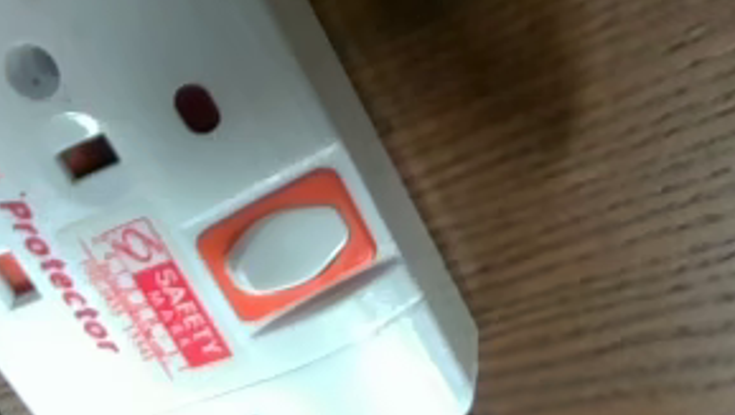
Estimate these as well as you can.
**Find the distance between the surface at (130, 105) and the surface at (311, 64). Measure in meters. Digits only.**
0.024

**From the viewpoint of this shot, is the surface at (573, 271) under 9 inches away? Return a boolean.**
True

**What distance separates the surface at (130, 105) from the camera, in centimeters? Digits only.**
10.7

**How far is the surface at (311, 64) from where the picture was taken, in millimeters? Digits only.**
111

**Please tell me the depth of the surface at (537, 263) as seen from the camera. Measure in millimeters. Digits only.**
139

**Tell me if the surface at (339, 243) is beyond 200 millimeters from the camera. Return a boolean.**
False

